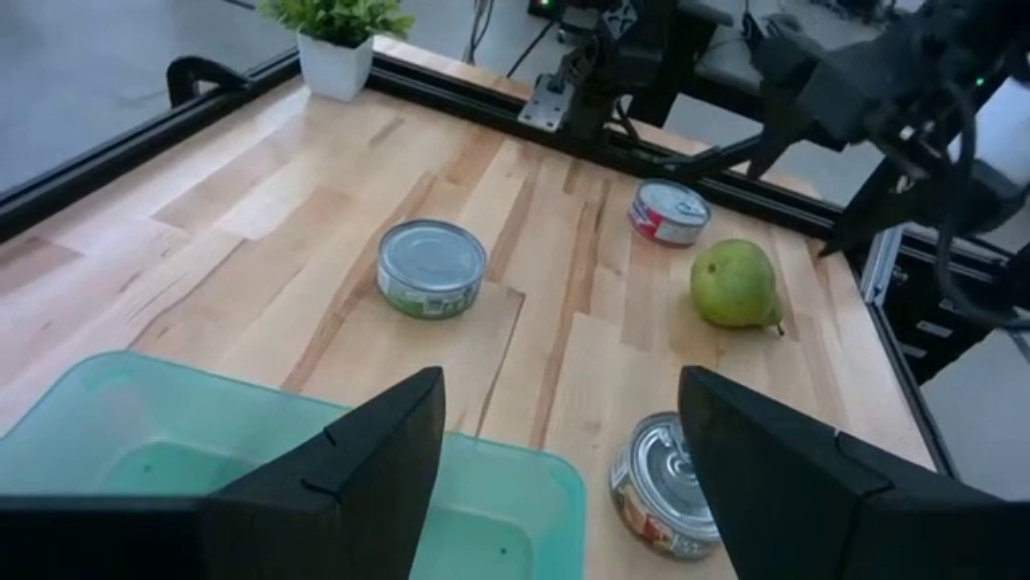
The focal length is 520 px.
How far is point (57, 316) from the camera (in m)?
0.332
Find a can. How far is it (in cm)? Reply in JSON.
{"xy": [430, 252], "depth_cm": 41.4}
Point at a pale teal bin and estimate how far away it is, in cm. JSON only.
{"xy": [145, 427], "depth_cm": 28.2}
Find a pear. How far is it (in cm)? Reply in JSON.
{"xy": [734, 297], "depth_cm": 45.2}
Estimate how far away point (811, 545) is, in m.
0.067
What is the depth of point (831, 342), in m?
0.510
